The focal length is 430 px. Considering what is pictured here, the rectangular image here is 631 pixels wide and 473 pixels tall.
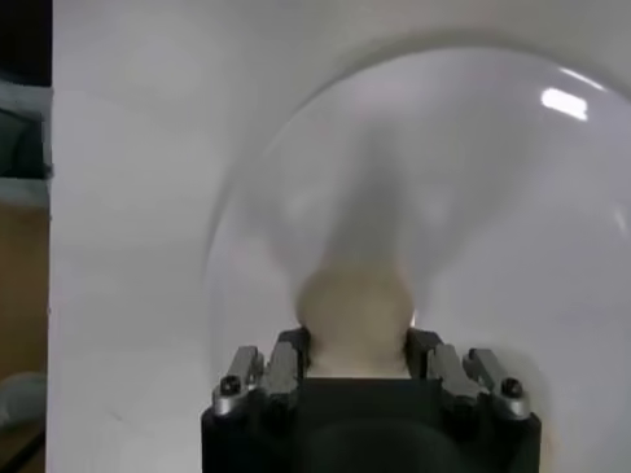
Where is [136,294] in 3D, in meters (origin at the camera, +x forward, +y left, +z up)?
(0.276, 0.113, -0.037)

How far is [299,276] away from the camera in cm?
26.1

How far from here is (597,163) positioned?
250 millimetres

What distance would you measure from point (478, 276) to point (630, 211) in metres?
0.099

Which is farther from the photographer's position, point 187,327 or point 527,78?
point 187,327

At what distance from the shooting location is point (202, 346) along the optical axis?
0.274 metres

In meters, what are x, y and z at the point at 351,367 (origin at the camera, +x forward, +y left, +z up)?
(0.229, -0.020, -0.070)

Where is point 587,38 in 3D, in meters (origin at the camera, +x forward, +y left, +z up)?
(0.259, -0.170, 0.124)

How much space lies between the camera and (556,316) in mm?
261

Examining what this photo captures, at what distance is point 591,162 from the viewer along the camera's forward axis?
251 millimetres

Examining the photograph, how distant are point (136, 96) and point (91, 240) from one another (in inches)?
3.73

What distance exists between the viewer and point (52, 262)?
0.913 ft

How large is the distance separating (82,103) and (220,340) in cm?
17.2

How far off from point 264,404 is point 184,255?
150 mm

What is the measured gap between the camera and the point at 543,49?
0.261 metres

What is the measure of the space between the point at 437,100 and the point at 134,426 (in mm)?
276

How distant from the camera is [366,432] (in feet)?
0.429

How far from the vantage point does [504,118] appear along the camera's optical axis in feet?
0.820

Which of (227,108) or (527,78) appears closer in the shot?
(527,78)

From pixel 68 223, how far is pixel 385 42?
229 millimetres
